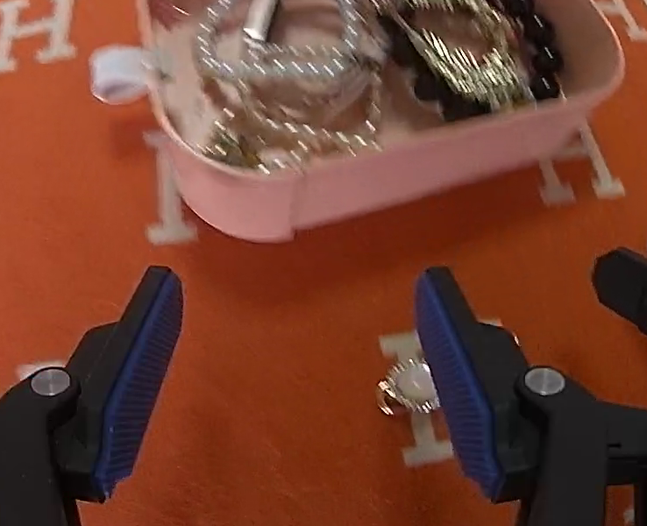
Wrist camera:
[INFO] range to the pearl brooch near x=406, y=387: 16.9 cm
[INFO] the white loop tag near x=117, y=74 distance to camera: 16.3 cm
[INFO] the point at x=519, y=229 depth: 19.6 cm
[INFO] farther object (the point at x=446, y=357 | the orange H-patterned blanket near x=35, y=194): The orange H-patterned blanket near x=35, y=194
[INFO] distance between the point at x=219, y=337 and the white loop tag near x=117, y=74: 9.4 cm
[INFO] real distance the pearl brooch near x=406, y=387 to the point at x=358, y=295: 3.5 cm
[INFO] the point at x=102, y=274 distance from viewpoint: 17.4 cm
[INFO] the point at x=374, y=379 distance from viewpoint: 17.4 cm
